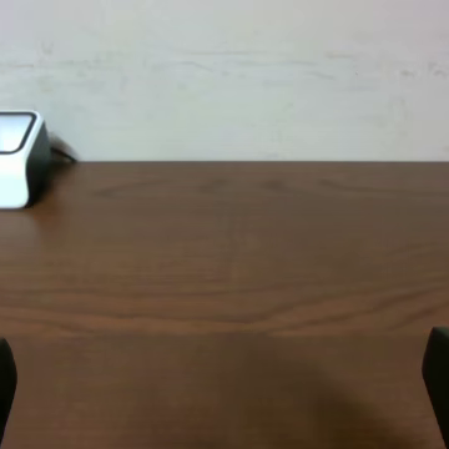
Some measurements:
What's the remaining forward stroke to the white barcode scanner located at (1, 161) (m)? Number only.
0.374
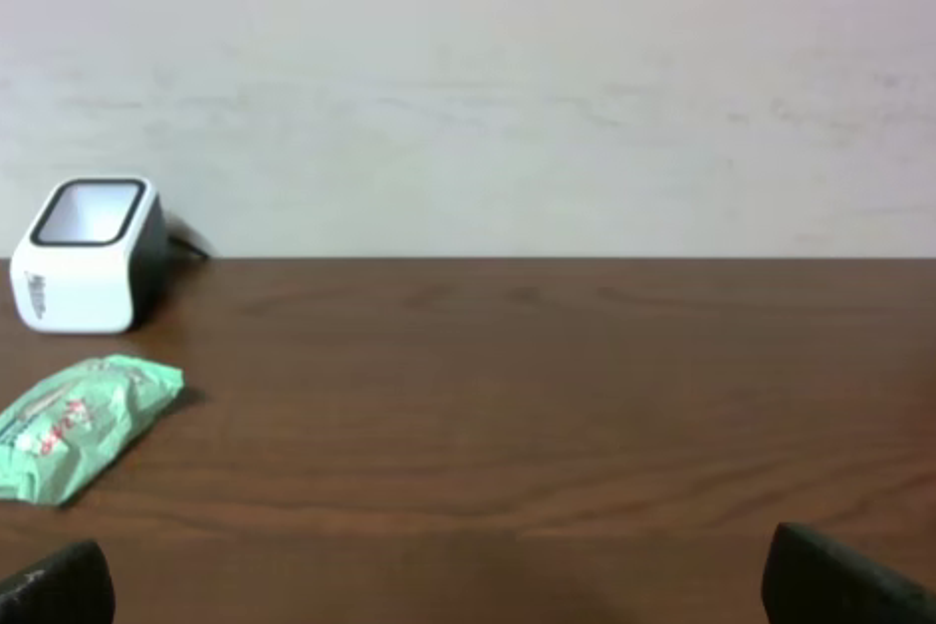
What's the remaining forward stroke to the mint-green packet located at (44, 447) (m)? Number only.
0.204
